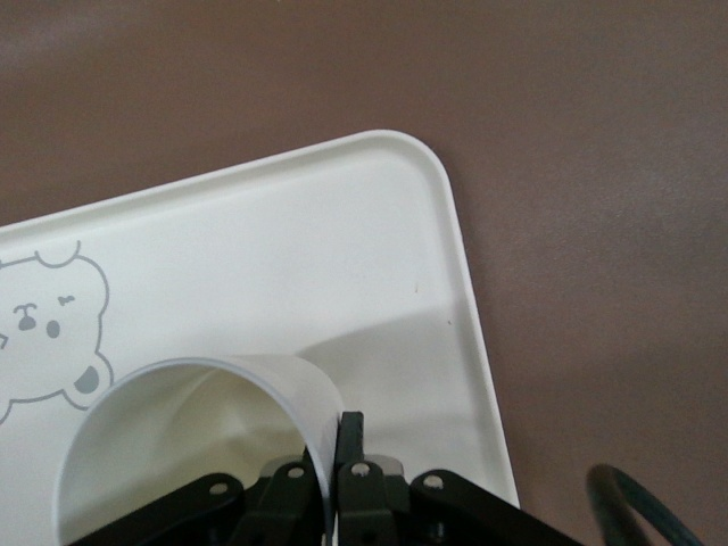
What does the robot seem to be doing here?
gripping a cup by its rim
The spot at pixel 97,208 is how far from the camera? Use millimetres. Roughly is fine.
around 224 millimeters
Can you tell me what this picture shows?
A black gripper holds a white cup over a white tray with a cartoon animal drawing, on a brown surface.
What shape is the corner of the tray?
smoothly rounded
